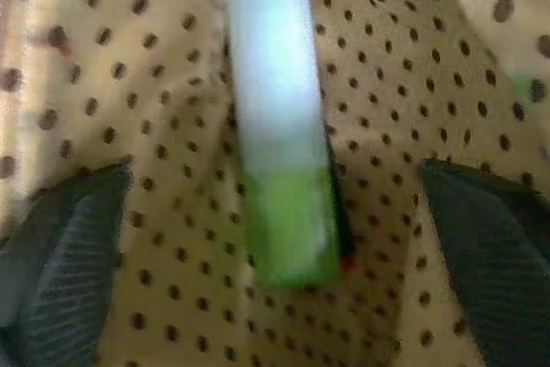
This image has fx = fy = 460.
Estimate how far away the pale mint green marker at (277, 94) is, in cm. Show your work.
Physical size ~ 2.6 cm
Endpoints: (234, 99), (320, 90)
Size in the image = sqrt((320 - 234)**2 + (99 - 90)**2) = 86 px
Distance = focal length * physical size / size in the image = 460 * 2.6 / 86 = 13.9 cm
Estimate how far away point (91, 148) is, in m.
0.09
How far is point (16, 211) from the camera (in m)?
0.07
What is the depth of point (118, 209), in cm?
8.9
